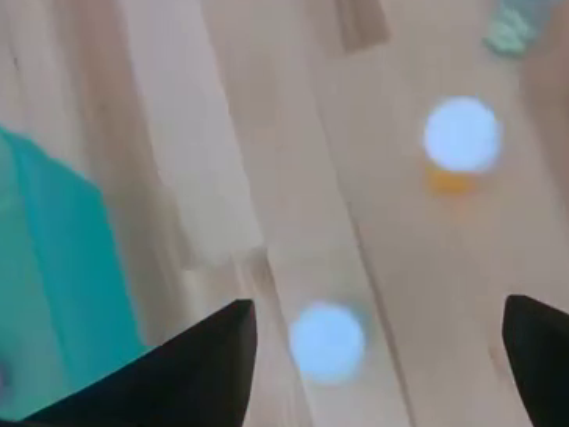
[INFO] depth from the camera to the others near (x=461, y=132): 17.4 cm
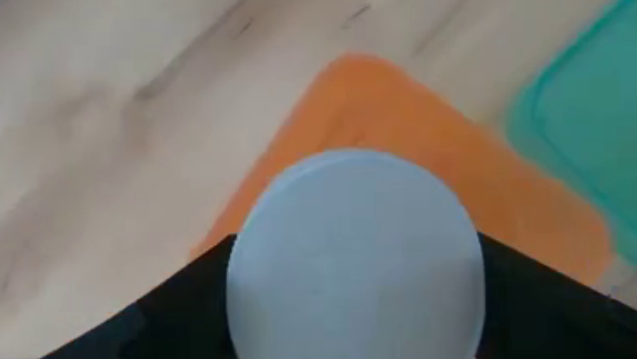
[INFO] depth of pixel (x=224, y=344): 8.2 cm
